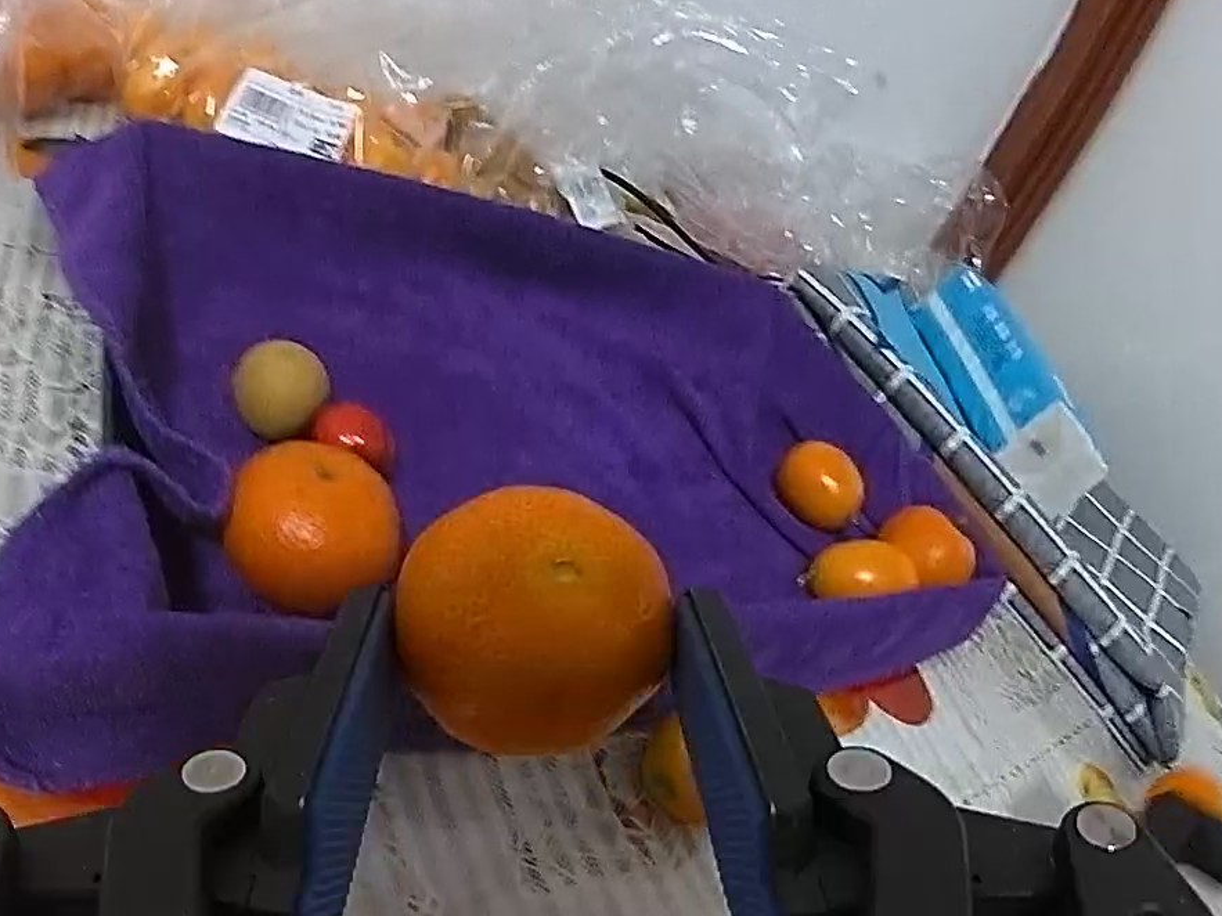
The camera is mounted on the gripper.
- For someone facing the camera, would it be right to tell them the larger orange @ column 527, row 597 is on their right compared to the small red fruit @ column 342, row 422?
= no
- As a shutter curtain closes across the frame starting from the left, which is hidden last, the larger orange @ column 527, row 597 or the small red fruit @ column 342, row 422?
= the larger orange
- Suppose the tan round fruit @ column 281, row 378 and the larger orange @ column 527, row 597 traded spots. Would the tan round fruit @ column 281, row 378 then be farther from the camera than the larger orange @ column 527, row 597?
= no
